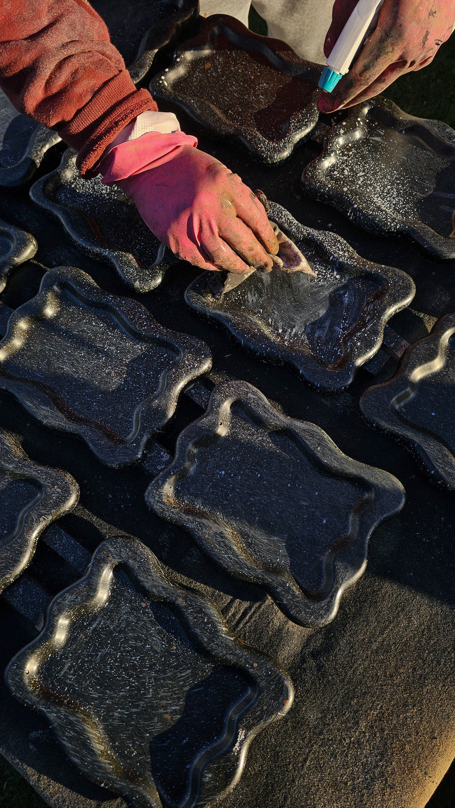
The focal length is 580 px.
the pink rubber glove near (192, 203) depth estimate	51.3 cm.
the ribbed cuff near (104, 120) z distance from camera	52.7 cm.
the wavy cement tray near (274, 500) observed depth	48.8 cm.
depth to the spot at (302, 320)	55.0 cm.
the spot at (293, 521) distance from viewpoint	48.2 cm.
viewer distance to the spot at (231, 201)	51.5 cm.
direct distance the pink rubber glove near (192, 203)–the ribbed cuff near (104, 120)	11.6 cm.
